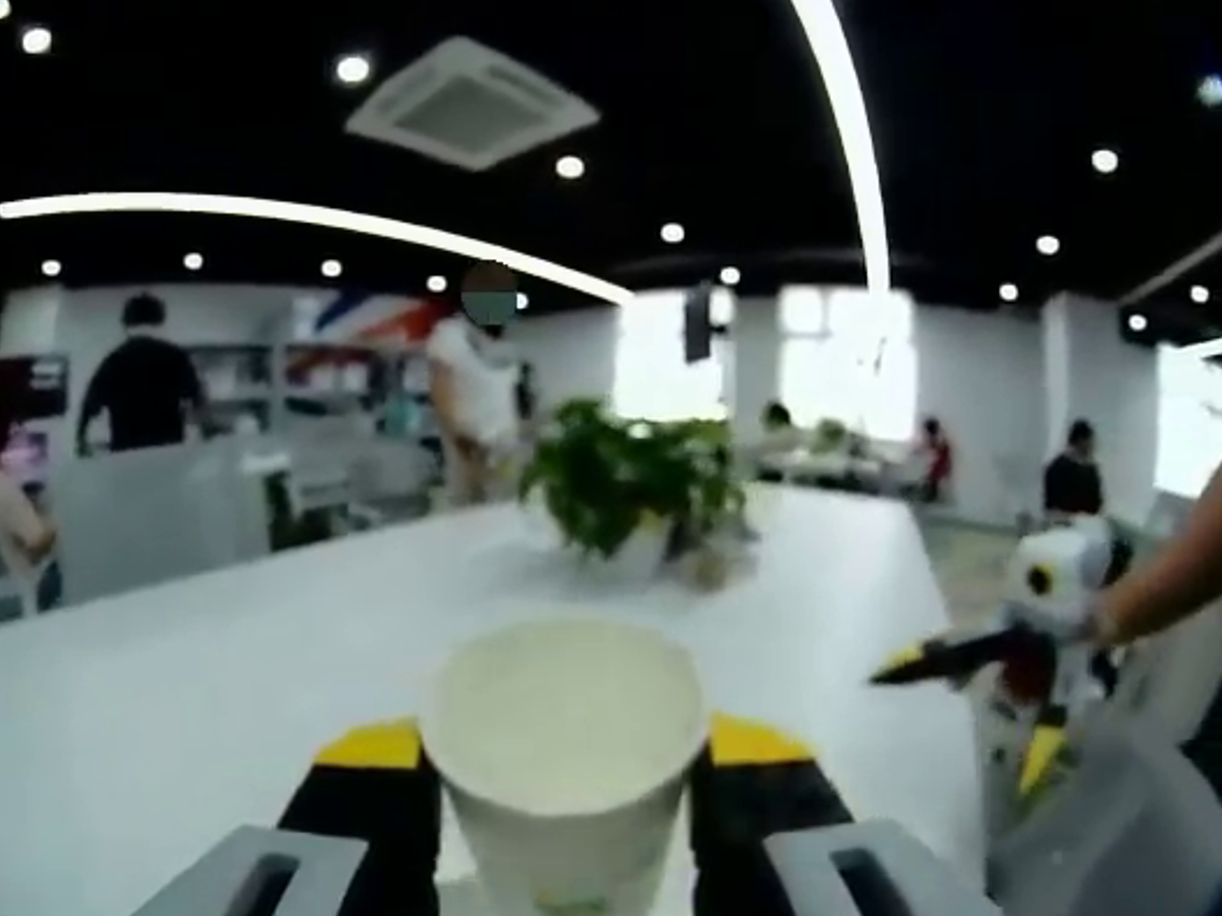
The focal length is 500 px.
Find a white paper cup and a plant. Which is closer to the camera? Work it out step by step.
White paper cup: pixel (580, 682), depth ≈ 10.7 cm
Plant: pixel (613, 476), depth ≈ 71.7 cm
Depths: 10.7 < 71.7
Answer: white paper cup
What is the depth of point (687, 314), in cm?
213.8
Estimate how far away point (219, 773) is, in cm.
32.5
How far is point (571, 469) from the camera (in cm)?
77.3
